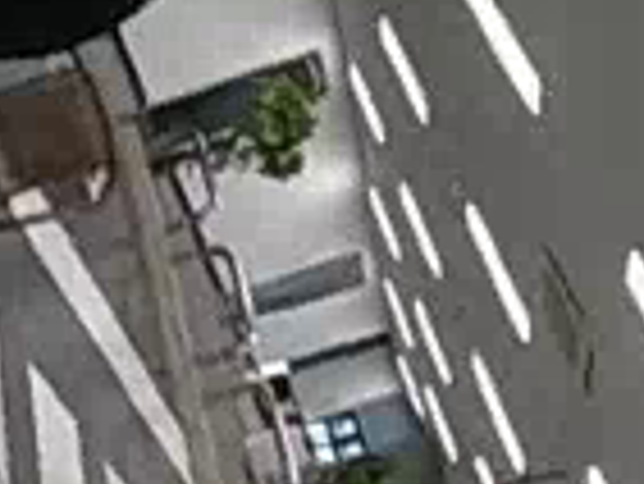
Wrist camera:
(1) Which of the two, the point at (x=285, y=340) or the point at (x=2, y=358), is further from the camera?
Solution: The point at (x=285, y=340).
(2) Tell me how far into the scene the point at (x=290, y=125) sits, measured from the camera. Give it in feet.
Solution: Roughly 24.1 feet.
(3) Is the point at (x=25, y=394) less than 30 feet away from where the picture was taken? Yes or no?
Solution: Yes.
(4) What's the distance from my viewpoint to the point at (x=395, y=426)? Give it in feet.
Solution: Roughly 24.1 feet.
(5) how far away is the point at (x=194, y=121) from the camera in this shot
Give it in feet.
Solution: Roughly 23.9 feet.
